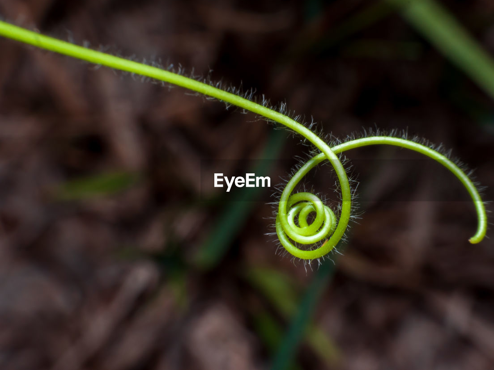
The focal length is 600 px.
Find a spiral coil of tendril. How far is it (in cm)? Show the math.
Pixel: (325, 214)
Opposite edges: (275, 222), (462, 171)
Apparent size = √((462 − 275)² + (222 − 171)²) = 194 px
Real size ≈ 2.4 cm
Distance = focal length × real size / apparent size = 600 × 2.4 / 194 = 7.4 cm
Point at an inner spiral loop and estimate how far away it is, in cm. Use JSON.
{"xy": [302, 218], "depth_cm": 7.6}
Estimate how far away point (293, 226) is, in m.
0.074
